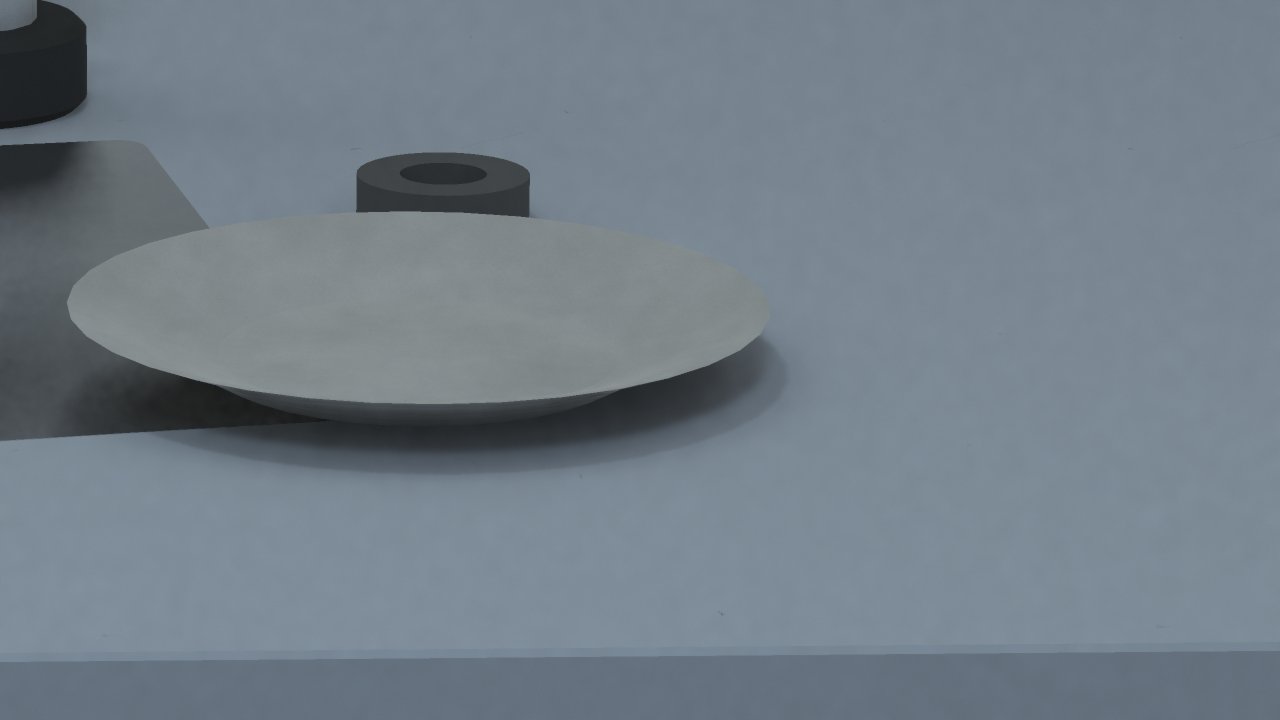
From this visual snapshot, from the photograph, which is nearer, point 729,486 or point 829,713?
point 829,713

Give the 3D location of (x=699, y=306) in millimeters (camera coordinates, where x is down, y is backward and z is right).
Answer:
(-18, -1801, 20)

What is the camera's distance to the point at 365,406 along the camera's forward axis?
167.9cm

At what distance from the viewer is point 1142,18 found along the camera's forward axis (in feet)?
7.58

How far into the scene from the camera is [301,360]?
1768 mm

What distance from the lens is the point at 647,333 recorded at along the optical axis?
70.63 inches

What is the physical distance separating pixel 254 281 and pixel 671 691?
36.9 centimetres

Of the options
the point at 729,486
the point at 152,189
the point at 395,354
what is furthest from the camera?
the point at 152,189

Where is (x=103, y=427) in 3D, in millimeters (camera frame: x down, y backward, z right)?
(22, -1705, -172)

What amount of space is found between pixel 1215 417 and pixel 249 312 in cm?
33.1

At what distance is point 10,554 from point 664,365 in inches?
10.22

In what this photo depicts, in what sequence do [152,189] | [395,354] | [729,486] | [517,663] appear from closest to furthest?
[517,663], [729,486], [395,354], [152,189]

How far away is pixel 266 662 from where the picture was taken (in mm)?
1505

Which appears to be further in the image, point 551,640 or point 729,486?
point 729,486

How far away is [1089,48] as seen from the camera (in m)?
2.25

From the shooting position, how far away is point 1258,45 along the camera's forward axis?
7.430 feet

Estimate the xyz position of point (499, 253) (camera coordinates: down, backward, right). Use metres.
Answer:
(-0.037, -1.864, -0.049)

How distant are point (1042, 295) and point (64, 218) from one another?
0.36 metres

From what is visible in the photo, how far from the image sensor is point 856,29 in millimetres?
2277

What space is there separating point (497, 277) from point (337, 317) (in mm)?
65

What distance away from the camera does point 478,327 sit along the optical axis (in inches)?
71.26

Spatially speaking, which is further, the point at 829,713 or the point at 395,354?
the point at 395,354

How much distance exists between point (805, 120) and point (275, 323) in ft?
1.22
